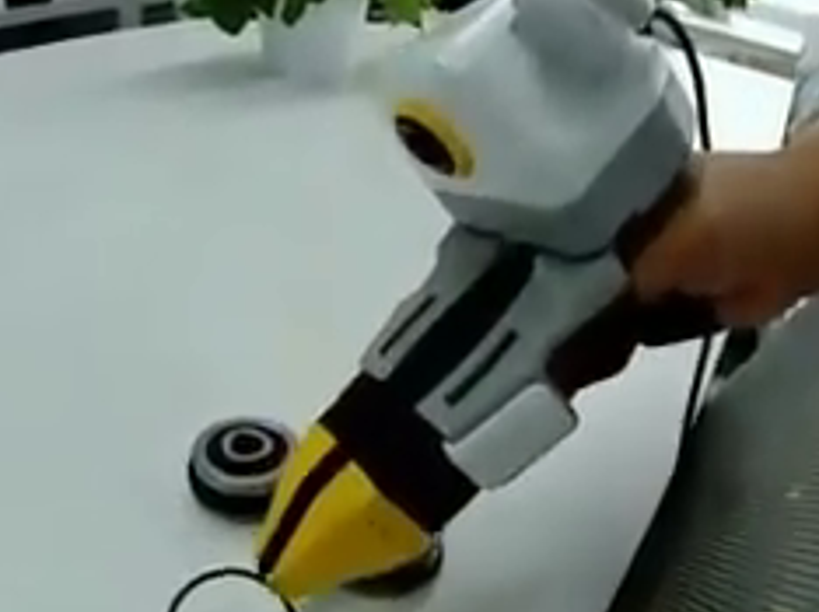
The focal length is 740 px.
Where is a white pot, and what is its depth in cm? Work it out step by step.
Position in the image: (316, 47)
Endpoints: (260, 38), (365, 38)
Size in pixels = 365 - 260 = 105 px
True size ~ 14.0 cm
Distance = focal length * true size / size in pixels = 740 * 14.0 / 105 = 98.7 cm
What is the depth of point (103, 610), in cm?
23.1
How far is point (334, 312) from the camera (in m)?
0.41
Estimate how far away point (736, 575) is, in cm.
23.3
